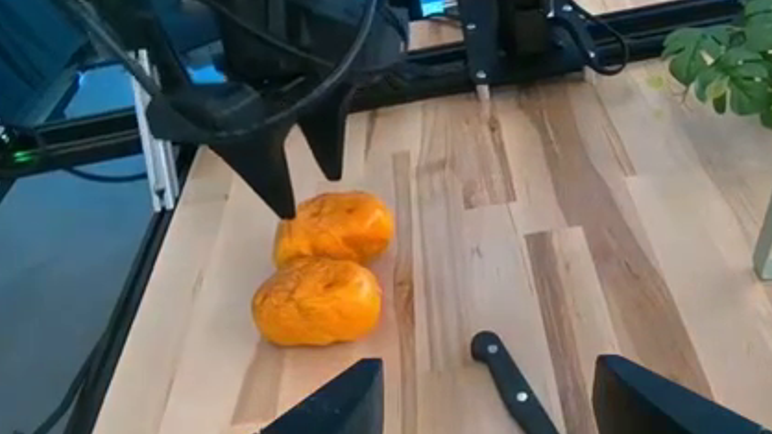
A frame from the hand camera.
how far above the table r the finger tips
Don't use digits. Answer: Twenty-three centimetres.
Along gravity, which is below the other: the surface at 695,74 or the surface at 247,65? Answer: The surface at 695,74.
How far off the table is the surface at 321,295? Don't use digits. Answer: Five centimetres.
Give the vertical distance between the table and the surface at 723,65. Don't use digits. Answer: Seven centimetres.
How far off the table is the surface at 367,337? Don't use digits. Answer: Zero centimetres.
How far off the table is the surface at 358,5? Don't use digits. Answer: Nineteen centimetres.
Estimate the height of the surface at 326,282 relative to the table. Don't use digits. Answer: Five centimetres.
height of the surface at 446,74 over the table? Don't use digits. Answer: Two centimetres.
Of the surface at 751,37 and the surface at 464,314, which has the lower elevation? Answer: The surface at 464,314.
